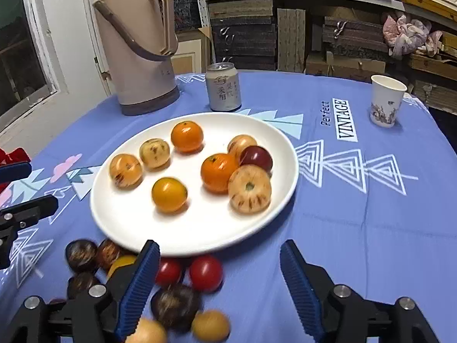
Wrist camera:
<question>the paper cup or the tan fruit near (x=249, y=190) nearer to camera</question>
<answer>tan fruit</answer>
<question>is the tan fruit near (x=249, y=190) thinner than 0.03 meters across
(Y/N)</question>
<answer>N</answer>
